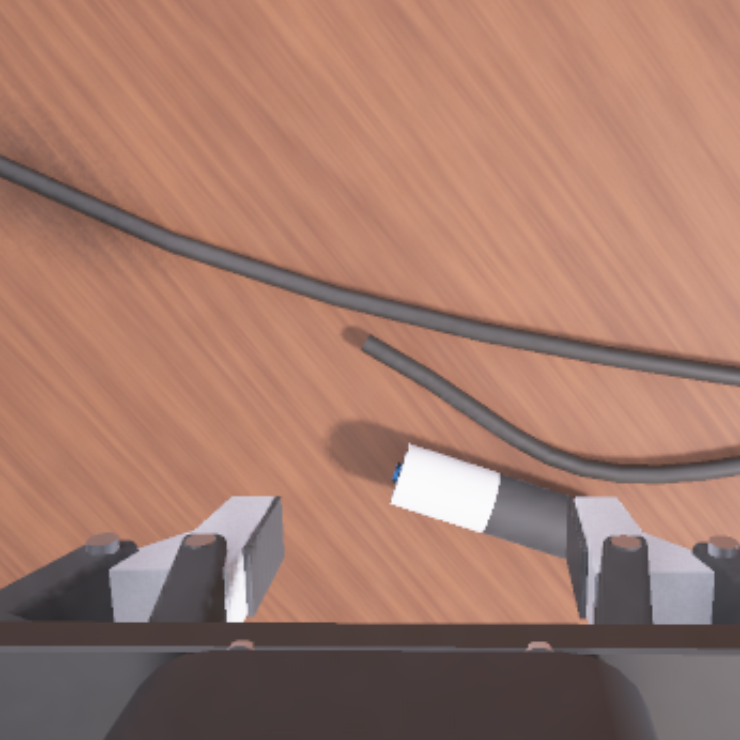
The gripper tips — how far from the battery seen at (x=482, y=501)?
A: 3.2 centimetres
B: 5.1 centimetres
C: 2.0 centimetres
D: 8.1 centimetres
Answer: D
Sideways distance, fingertips to the spot at pixel (x=415, y=550)?
Answer: 1.0 centimetres to the left
Tell me the along-axis distance from the gripper's tips to the spot at pixel (x=255, y=473).
A: 13.1 centimetres
B: 18.5 centimetres
C: 9.3 centimetres
Answer: C
how much sideways and how much vertical for the gripper to target the spot at pixel (x=178, y=345)
A: 7.9 centimetres to the left, 1.5 centimetres up
B: 7.9 centimetres to the right, 1.5 centimetres up
Answer: A
Left or right: which way must the jaws travel to line up with the spot at pixel (x=255, y=473)?
A: left
B: right
Answer: A
how far ahead along the gripper direction is the spot at pixel (x=415, y=550)
A: 2.1 centimetres
B: 4.5 centimetres
C: 9.3 centimetres
D: 19.5 centimetres
Answer: C
